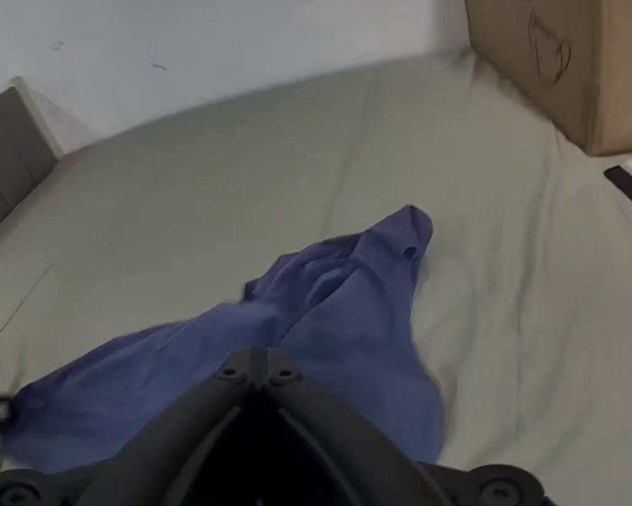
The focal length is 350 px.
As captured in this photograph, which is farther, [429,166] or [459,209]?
[429,166]

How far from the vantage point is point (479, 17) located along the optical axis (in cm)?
69.9

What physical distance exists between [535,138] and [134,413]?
0.639 meters

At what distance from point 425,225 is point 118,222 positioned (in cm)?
52.6

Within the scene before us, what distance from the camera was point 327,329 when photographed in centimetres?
28.1

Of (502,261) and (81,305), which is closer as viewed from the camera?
(502,261)

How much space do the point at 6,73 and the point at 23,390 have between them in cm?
132.0

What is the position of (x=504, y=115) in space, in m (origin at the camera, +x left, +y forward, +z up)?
(-0.336, 0.530, 0.221)

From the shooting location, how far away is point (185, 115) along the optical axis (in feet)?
3.057

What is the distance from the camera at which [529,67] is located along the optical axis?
1.758 feet

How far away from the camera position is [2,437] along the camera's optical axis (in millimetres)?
261

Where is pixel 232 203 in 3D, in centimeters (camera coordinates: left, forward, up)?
(12.9, 53.2, 7.7)

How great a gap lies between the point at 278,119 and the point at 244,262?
42.0 centimetres

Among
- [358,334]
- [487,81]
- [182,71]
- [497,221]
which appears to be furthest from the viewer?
[182,71]

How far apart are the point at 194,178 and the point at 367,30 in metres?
0.636

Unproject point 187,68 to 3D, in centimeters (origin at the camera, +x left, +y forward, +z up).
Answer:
(38.1, 91.7, 56.0)

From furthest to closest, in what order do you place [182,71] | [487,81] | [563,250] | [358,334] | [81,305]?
[182,71] > [487,81] > [81,305] > [563,250] > [358,334]

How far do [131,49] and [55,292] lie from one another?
2.686 feet

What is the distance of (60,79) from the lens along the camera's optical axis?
914 mm

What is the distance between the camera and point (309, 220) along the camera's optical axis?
461mm

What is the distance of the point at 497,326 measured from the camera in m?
0.298

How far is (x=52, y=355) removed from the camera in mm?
378

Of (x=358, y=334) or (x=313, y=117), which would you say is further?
(x=313, y=117)
